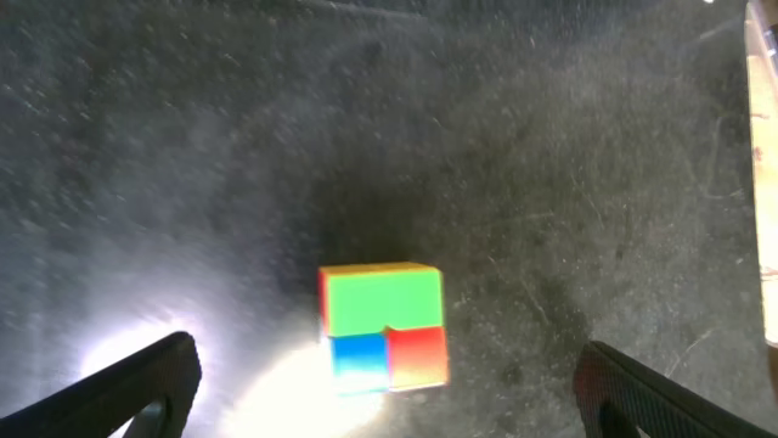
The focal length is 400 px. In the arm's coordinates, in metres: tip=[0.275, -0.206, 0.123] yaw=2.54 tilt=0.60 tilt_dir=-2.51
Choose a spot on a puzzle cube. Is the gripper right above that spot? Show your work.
Puzzle cube: at (382, 298)
Where the gripper would land: (352, 305)
Offset right in the picture: about 0.013 m
Offset up in the picture: about 0.003 m
Picture right, in the arm's axes = (cos(yaw), sin(yaw)) = (cos(2.54), sin(2.54)) = (-0.824, 0.566)
Picture up, in the arm's axes = (-sin(yaw), cos(yaw)) = (-0.566, -0.824)
Move = offset right * picture right + offset up * picture up = 0.013 * (-0.824, 0.566) + 0.003 * (-0.566, -0.824) = (-0.012, 0.005) m
New position = tip + move = (0.275, -0.206) + (-0.012, 0.005) = (0.263, -0.201) m
Length of the move = sqrt((-0.012)^2 + 0.005^2) = 0.013 m
Lined up (within 0.02 m)? 0.013 < 0.02, so yes
